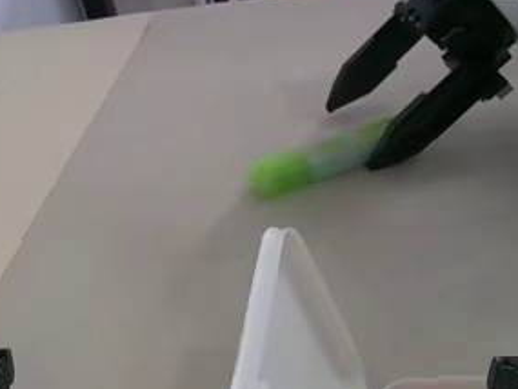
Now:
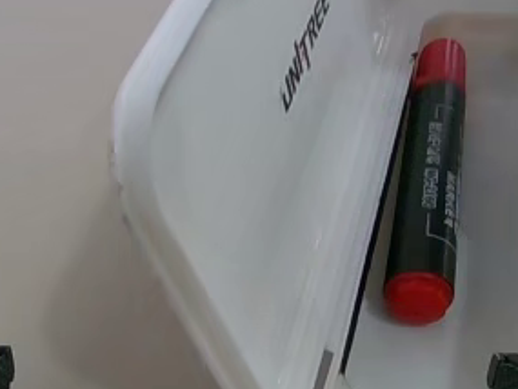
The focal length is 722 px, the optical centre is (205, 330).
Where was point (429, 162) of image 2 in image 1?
out of view
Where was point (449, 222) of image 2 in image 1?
out of view
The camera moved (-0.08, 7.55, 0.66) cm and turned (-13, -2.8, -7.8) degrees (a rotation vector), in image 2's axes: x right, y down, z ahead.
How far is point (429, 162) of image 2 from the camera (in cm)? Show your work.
Match in image 1: out of view, so can't triangulate
Depth by eye ≈ 18.7 cm
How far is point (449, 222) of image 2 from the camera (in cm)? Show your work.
Match in image 1: out of view, so can't triangulate
Depth by eye ≈ 17.9 cm
